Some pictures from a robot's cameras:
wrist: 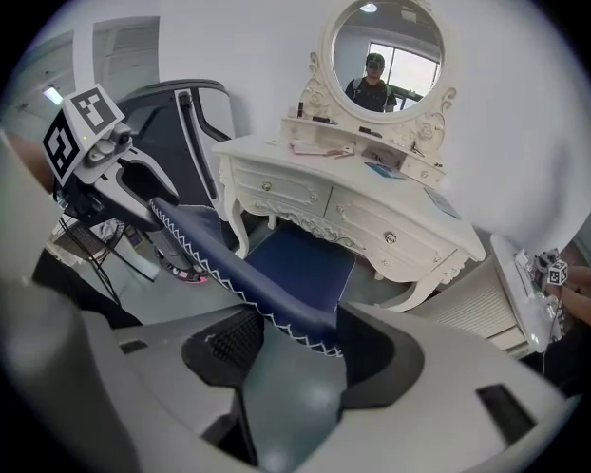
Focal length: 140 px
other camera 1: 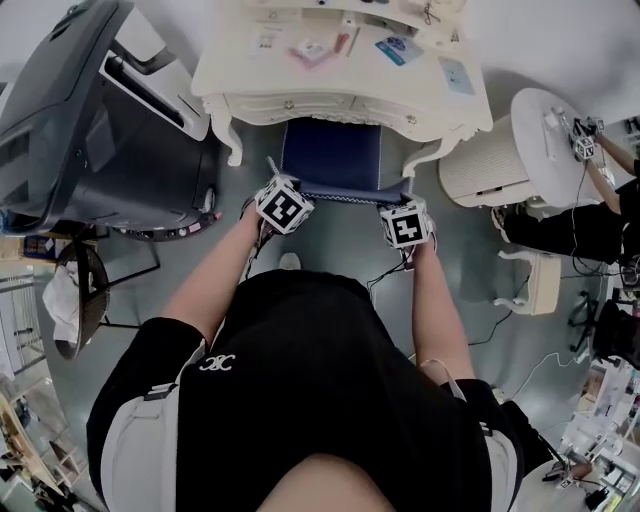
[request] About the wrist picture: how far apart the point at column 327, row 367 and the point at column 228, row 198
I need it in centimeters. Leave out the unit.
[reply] 103.0
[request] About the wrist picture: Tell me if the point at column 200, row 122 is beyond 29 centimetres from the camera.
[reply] yes
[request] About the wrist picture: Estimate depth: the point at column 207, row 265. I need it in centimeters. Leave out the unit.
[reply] 9.3
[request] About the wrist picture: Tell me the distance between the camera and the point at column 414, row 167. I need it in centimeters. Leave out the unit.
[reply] 41.0
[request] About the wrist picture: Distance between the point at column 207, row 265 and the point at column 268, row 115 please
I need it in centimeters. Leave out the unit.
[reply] 90.3
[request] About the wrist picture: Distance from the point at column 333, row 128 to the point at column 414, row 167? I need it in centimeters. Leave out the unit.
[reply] 34.5
